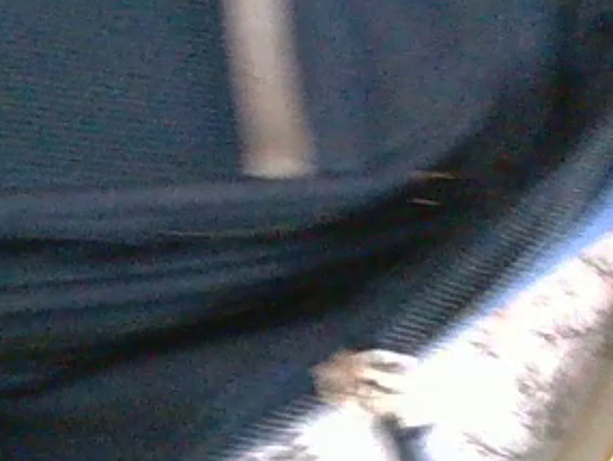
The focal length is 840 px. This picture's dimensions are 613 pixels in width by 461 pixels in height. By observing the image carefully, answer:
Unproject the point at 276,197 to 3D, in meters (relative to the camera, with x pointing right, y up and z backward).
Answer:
(-0.006, 0.006, -0.154)

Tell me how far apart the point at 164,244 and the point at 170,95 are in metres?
0.03

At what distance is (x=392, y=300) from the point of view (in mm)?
144

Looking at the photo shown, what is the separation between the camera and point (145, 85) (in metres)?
0.15

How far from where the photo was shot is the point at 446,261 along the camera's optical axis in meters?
0.15

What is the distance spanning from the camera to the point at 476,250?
151 mm

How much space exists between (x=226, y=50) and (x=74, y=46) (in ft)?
0.10

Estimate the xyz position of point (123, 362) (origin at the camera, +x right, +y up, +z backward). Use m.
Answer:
(-0.034, -0.025, -0.155)

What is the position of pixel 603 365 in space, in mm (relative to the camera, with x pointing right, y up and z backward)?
(99, -45, -287)

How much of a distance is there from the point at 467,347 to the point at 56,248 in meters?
0.15

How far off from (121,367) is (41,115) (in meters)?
0.05

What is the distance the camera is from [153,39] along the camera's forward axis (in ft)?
0.51

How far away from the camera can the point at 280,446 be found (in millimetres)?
220

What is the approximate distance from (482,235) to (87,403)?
0.08 meters

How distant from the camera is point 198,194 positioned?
0.486 ft

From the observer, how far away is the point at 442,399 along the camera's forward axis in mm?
250

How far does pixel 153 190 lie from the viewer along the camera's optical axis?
0.14 meters
